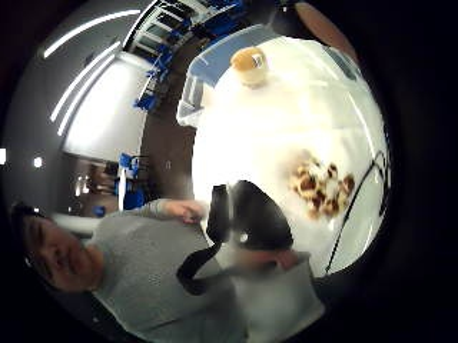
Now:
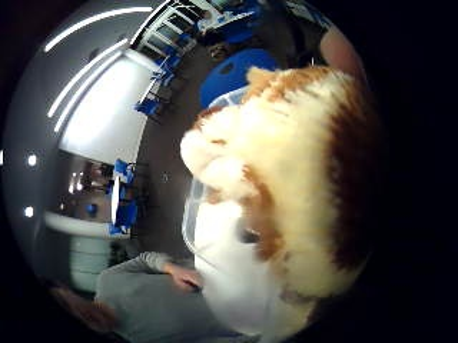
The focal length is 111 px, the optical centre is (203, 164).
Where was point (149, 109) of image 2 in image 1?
[148, 103]
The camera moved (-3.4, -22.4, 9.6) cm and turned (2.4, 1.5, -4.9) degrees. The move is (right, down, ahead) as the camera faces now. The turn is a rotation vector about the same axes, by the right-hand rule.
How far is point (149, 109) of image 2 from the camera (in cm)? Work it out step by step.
In image 1: (148, 103)
Lens distortion: too large to triangulate
Estimated depth ≈ 233.9 cm
